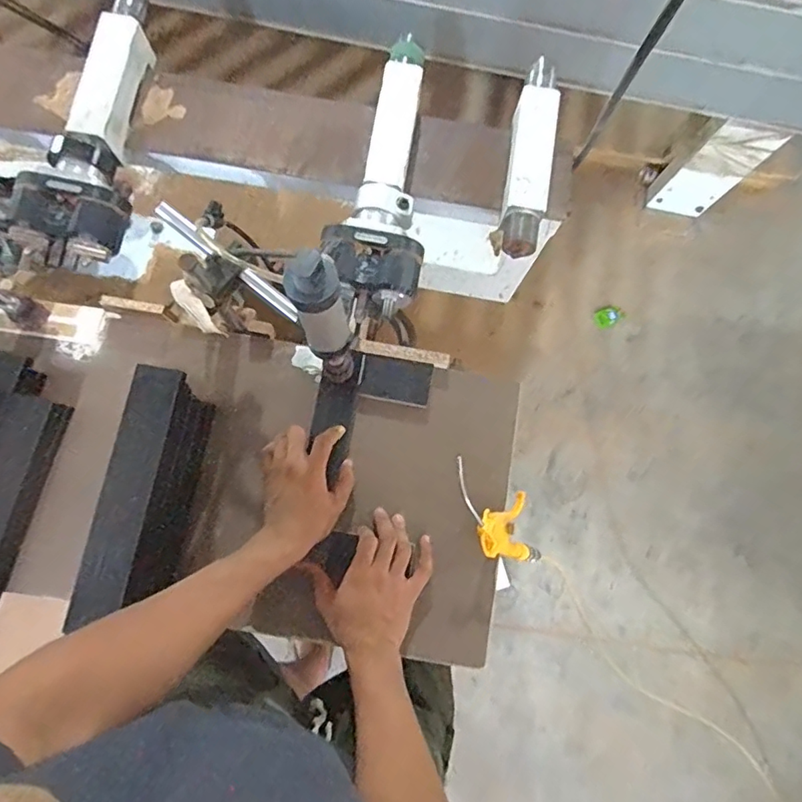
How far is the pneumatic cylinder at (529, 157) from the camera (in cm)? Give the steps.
Edges: (543, 56), (517, 259)
Real size ≈ 30.9 cm
Apparent size = √((543 − 517)² + (259 − 56)²) = 205 px
Focal length ≈ 520 px
Depth = focal length × real size ÷ apparent size = 520 × 30.9 ÷ 205 = 78.4 cm
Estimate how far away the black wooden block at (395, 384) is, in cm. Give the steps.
Edges: (362, 376), (430, 387)
Real size ≈ 9.6 cm
Apparent size = √((430 − 362)² + (387 − 376)²) = 69 px
Depth = focal length × real size ÷ apparent size = 520 × 9.6 ÷ 69 = 72.3 cm
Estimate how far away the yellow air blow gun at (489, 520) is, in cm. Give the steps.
Edges: (461, 456), (486, 557)
Real size ≈ 13.3 cm
Apparent size = √((486 − 461)² + (557 − 456)²) = 104 px
Depth = focal length × real size ÷ apparent size = 520 × 13.3 ÷ 104 = 66.5 cm
